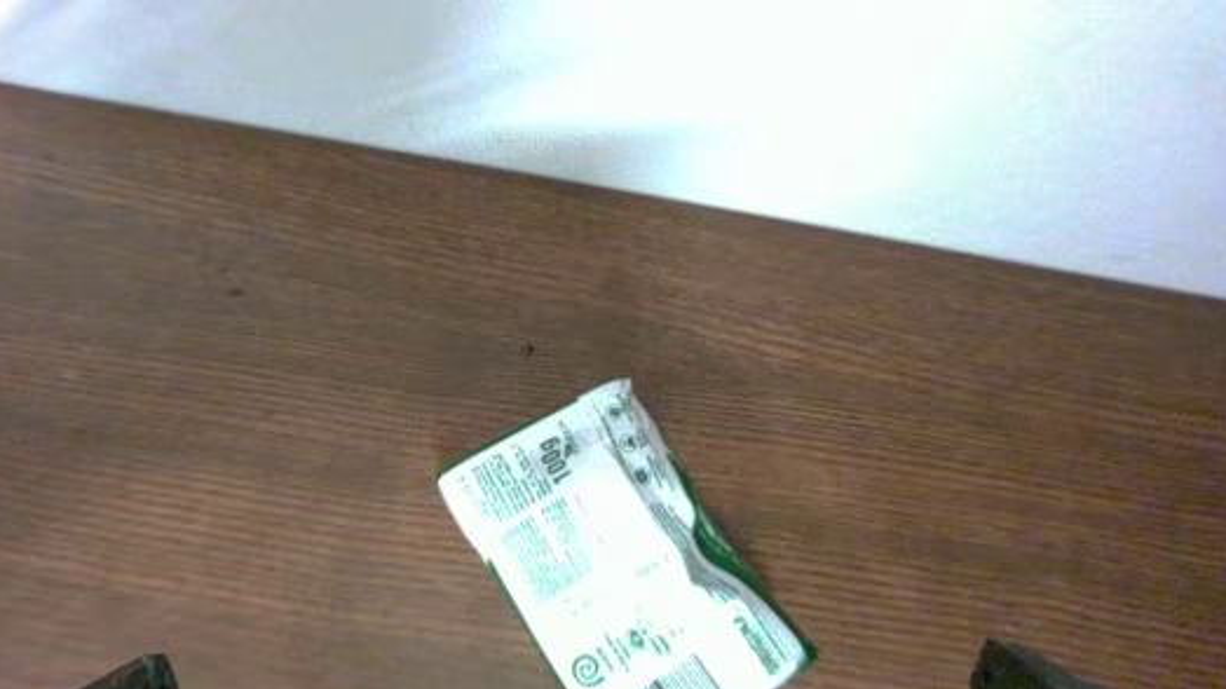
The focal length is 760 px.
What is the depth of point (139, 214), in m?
0.235
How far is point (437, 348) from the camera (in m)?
0.227
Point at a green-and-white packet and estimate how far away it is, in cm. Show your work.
Position in the image: (666, 643)
Opposite edges: (533, 634), (707, 514)
Apparent size = sqrt((707 - 533)^2 + (634 - 514)^2) = 211 px
True size: about 5.1 cm
Distance = focal length * true size / apparent size = 760 * 5.1 / 211 = 18.4 cm
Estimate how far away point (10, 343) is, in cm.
22.0
